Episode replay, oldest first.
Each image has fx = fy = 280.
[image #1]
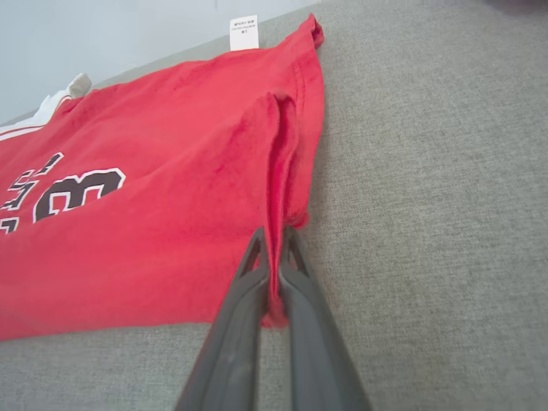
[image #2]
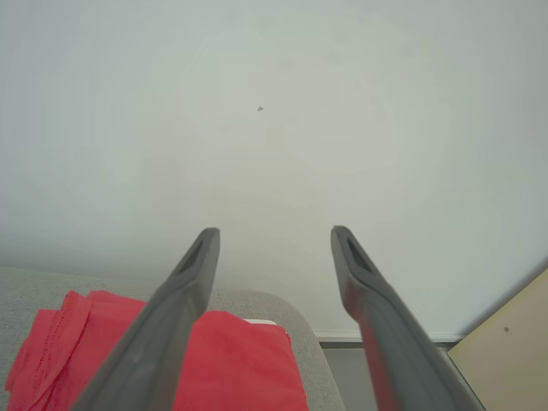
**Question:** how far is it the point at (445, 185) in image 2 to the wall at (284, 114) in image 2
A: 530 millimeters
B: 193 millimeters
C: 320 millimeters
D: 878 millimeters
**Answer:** C

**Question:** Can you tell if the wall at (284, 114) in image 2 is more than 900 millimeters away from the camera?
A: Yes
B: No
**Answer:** B

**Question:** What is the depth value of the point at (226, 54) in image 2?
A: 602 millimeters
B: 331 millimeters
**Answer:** B

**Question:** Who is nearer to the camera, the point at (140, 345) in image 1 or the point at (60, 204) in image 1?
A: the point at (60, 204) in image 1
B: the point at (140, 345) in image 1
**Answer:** B

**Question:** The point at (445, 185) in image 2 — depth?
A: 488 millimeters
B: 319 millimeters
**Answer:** A

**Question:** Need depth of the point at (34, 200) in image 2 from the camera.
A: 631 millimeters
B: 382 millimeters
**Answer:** B

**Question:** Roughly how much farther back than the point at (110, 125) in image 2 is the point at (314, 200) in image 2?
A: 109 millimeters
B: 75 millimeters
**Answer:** A

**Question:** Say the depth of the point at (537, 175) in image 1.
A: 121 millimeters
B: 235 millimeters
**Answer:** A

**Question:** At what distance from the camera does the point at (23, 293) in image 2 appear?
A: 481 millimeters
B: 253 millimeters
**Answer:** B

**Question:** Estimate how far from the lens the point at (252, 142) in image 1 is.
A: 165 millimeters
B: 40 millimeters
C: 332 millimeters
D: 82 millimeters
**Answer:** A

